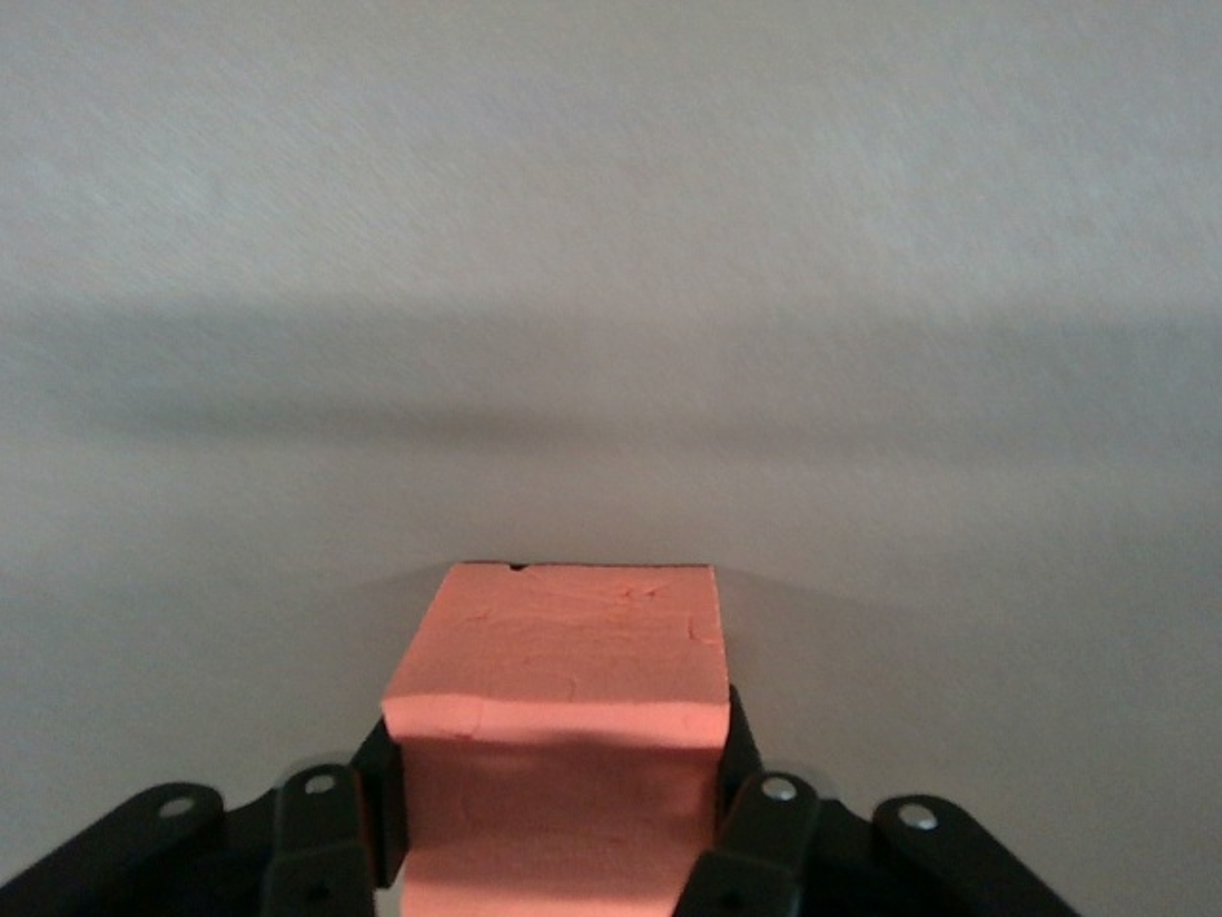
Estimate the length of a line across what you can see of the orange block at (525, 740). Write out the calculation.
Real size: about 5.7 cm
Edge pixels: (398, 740), (724, 740)
Apparent size = 724 - 398 = 326 px
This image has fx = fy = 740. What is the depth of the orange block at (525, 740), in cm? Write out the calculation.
Distance = focal length * real size / apparent size = 740 * 5.7 / 326 = 12.9 cm
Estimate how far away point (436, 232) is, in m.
0.158
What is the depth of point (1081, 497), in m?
0.163
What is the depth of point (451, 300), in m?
0.161
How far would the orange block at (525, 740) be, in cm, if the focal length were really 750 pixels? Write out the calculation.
Distance = focal length * real size / apparent size = 750 * 5.7 / 326 = 13.1 cm
